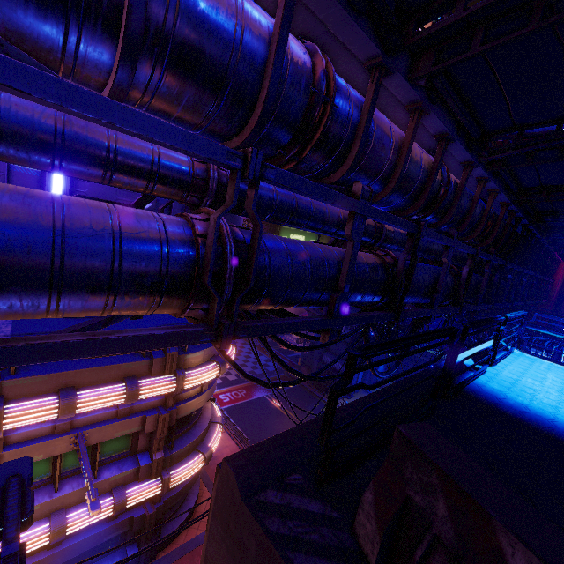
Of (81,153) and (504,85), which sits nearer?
(81,153)

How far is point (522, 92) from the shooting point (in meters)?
5.36

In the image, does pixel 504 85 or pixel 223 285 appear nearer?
pixel 223 285

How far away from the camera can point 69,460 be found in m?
10.4

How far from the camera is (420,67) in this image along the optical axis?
466cm

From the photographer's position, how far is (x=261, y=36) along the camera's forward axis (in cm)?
333

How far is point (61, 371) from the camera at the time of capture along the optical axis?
8953 millimetres

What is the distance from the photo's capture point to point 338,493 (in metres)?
2.40

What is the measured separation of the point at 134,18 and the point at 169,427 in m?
13.9

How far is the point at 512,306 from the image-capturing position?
17125mm

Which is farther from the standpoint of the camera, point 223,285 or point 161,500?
point 161,500

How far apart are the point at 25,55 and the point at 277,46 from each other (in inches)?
96.3

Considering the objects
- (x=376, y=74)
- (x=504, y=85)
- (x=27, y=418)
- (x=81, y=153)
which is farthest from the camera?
(x=27, y=418)

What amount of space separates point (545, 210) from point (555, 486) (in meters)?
14.7

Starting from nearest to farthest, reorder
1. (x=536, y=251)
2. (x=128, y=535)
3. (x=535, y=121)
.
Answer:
(x=535, y=121) → (x=128, y=535) → (x=536, y=251)

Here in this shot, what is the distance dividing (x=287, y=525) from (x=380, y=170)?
571cm

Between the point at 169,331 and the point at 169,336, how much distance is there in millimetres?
51

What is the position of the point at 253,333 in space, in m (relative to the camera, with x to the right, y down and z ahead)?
(-0.41, 0.74, 4.07)

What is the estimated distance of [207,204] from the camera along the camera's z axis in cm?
426

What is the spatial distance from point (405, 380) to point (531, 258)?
21526 millimetres

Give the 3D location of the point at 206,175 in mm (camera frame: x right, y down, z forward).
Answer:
(-1083, -1527, 4055)

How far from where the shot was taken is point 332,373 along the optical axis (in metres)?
30.1

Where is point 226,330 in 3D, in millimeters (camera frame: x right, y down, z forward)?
(-724, 621, 3646)
